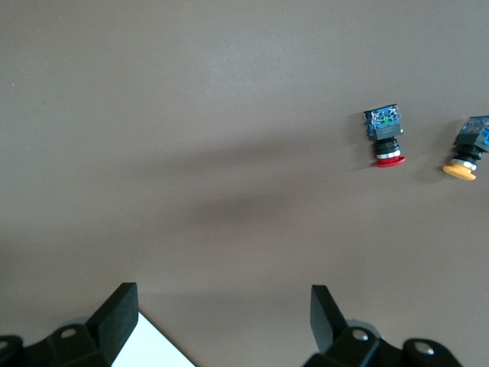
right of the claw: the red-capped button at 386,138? Yep.
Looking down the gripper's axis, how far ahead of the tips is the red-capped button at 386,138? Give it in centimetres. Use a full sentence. Along where the gripper points, the separation between its tips and the red-capped button at 386,138 is 23.1 centimetres.
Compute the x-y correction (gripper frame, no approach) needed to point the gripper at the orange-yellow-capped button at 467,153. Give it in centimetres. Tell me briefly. It's 30.4 centimetres to the right and 7.5 centimetres up.
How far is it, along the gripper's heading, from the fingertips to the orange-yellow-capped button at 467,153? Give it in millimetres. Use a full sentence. The along-axis distance from the fingertips to the orange-yellow-capped button at 467,153 works out to 229 millimetres.
